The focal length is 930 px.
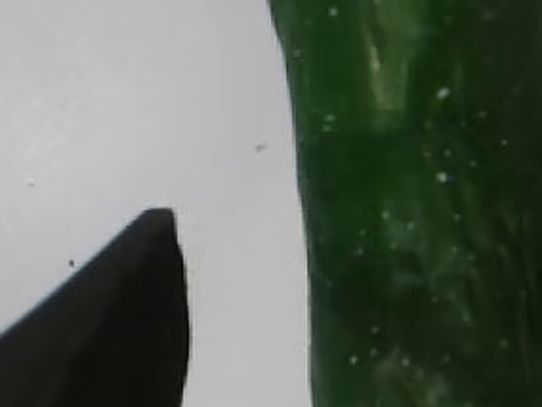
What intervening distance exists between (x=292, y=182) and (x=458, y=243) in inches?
2.50

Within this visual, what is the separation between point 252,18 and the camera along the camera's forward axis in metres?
0.179

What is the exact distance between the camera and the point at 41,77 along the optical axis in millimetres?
200

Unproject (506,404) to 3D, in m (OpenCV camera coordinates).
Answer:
(0.032, 0.027, 0.128)

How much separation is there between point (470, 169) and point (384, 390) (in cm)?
3.3

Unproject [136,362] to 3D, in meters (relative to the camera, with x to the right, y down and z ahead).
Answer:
(-0.014, 0.016, 0.105)

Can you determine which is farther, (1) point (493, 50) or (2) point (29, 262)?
(2) point (29, 262)

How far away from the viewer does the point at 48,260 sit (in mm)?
210

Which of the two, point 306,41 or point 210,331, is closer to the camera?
point 306,41

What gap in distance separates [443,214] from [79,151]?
0.099 m

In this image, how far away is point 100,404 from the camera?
0.096 metres

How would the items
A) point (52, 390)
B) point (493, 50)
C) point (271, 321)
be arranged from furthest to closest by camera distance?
point (271, 321)
point (493, 50)
point (52, 390)

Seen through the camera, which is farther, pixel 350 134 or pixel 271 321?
pixel 271 321

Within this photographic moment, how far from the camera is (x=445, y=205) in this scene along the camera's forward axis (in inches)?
4.91

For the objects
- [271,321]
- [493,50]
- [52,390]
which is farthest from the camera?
[271,321]

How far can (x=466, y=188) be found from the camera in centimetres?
12.4

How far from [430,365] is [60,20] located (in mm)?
109

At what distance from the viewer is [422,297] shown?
0.128 meters

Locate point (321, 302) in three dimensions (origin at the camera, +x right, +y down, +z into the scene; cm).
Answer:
(0.7, 1.4, 13.9)

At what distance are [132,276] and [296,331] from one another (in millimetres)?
94

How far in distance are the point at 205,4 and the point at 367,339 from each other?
80 millimetres

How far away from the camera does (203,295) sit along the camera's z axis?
0.198m

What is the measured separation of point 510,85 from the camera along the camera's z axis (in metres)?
0.124
